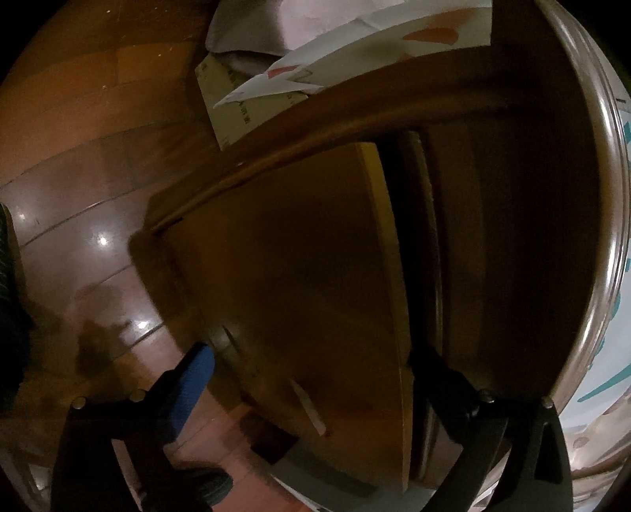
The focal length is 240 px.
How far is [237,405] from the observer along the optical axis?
44.2cm

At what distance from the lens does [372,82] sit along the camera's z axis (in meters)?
0.06

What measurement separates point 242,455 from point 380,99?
0.67 m

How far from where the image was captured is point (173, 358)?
352 millimetres

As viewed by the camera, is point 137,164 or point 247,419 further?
point 247,419

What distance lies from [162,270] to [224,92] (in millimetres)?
325

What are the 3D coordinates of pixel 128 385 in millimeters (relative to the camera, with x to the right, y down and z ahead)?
(-308, 194, 286)

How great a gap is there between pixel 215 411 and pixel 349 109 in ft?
1.72

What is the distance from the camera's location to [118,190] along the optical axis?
0.982 feet

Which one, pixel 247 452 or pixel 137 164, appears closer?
pixel 137 164

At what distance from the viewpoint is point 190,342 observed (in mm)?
378

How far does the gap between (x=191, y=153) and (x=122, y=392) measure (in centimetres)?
46.0

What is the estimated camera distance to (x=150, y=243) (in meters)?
0.34

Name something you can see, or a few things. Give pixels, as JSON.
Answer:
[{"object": "folded patterned sheet", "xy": [355, 51]}, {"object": "floor", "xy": [79, 157]}]

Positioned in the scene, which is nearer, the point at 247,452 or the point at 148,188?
the point at 148,188

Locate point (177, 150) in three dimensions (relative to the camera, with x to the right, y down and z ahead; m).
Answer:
(-0.259, -0.231, 0.374)

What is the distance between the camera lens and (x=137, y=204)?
1.072 ft

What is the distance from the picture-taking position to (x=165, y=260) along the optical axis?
356 mm
